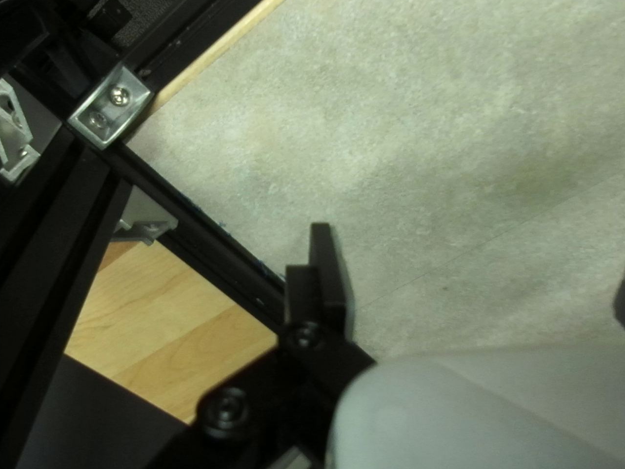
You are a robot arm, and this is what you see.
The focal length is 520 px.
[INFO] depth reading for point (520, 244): 298 mm
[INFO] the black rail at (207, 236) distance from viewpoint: 263 mm
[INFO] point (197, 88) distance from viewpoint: 227 mm
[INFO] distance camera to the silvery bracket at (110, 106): 222 mm
